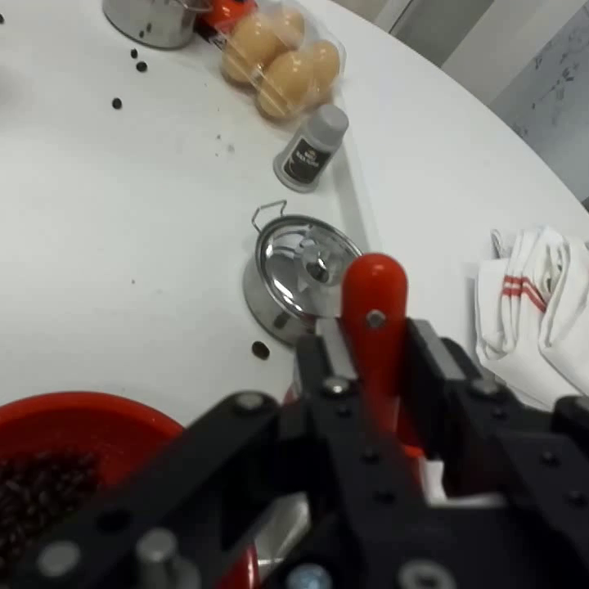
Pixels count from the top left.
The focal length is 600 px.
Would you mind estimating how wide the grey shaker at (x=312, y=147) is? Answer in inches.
1.5 in
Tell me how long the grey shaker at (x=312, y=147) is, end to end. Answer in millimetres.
78 mm
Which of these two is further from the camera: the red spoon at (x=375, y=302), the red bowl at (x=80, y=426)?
The red bowl
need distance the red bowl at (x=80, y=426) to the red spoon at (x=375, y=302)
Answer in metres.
0.190 m
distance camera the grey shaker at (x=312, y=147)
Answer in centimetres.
49.0 cm
